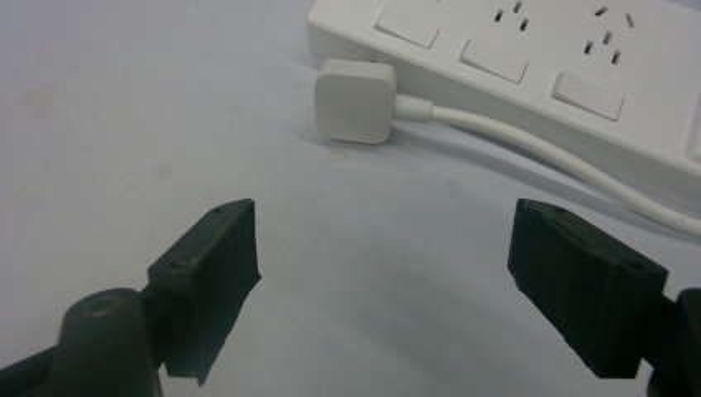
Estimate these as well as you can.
The distance between the lens and the spot at pixel column 303, row 126 is 187mm.
Relative to the camera, the spot at pixel column 219, row 172 sits at a depth of 181mm.
Of the two, the spot at pixel column 215, row 62 and the spot at pixel column 361, row 313, the one nearest the camera is the spot at pixel column 361, row 313.
The spot at pixel column 443, row 96 lies at roughly 175mm from the camera.
The spot at pixel column 276, row 291 is at a depth of 162mm.
The spot at pixel column 501, row 179 lies at roughly 175mm from the camera.
